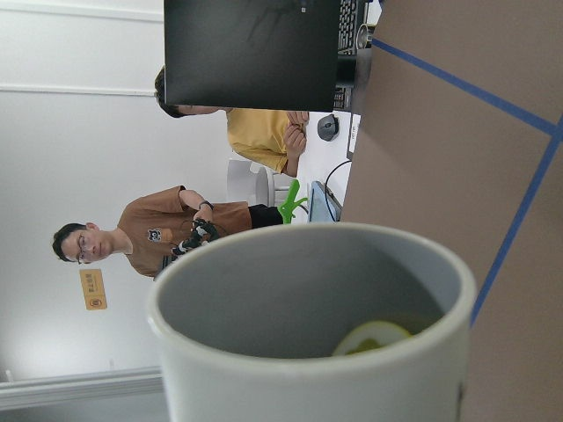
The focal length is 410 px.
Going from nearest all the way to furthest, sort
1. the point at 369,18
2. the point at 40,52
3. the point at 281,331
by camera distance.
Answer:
1. the point at 281,331
2. the point at 369,18
3. the point at 40,52

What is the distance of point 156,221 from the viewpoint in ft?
6.679

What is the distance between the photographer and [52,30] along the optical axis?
2.217 metres

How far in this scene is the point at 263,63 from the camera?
739mm

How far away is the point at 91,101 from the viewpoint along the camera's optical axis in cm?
241.9

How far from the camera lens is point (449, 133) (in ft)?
1.628

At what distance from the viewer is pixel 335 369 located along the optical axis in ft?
0.265

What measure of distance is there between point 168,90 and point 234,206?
1.435 metres

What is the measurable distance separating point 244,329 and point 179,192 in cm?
195.6

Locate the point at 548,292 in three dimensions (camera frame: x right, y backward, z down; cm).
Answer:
(23.8, -36.3, 7.4)

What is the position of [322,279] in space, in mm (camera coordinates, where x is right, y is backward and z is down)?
(15, -150, 26)

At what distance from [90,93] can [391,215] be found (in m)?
2.293

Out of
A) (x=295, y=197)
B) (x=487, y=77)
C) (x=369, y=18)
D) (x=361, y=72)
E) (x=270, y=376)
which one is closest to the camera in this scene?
(x=270, y=376)

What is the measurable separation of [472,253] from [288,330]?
0.376m

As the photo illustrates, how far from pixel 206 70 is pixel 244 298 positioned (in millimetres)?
645

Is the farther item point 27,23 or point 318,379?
point 27,23

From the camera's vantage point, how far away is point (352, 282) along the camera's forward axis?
0.149m

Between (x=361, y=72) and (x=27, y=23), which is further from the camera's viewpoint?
(x=27, y=23)

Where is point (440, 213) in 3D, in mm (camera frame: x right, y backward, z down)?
(202, -520, 5)

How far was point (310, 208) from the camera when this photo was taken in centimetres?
130.5

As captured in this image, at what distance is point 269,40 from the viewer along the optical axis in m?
0.734

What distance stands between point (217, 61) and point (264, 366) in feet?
2.326

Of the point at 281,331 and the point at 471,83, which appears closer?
the point at 281,331
